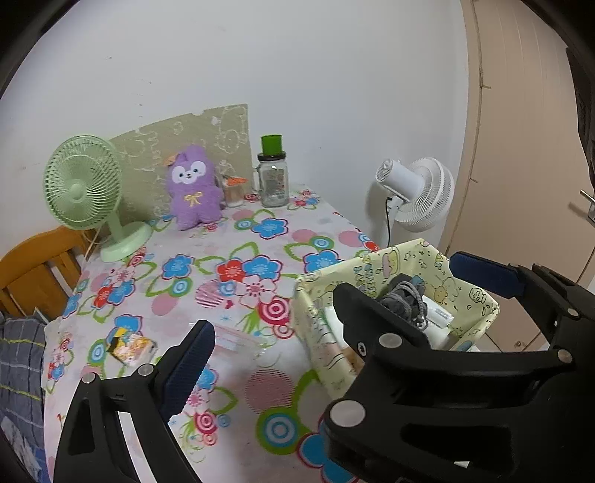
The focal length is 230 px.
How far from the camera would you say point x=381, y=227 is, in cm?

Maybe 100.2 cm.

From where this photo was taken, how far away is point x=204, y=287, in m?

0.363 m from the camera.

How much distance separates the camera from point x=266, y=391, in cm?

Roughly 22.9 cm.

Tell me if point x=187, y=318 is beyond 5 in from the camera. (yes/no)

yes

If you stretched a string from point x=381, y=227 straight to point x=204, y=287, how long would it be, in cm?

The distance is about 85.8 cm.

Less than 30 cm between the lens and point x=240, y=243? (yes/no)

no

